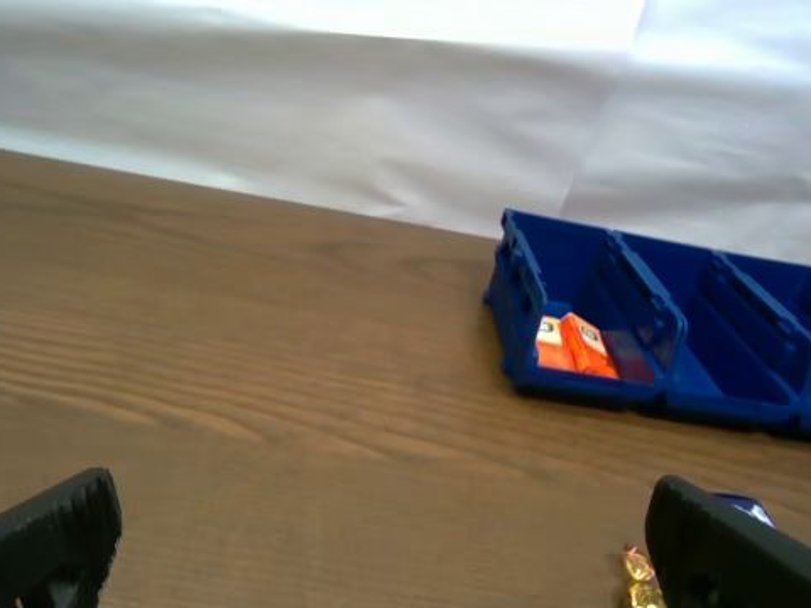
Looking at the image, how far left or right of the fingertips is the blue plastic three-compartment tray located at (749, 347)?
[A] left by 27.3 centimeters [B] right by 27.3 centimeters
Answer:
B
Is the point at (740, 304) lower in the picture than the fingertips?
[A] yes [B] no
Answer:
B
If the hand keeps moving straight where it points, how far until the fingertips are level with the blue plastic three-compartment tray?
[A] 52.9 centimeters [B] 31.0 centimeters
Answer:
B
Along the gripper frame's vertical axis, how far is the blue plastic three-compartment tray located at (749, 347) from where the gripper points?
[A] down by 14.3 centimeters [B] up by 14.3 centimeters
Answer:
A
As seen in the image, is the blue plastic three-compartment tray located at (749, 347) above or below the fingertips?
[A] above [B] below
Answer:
A
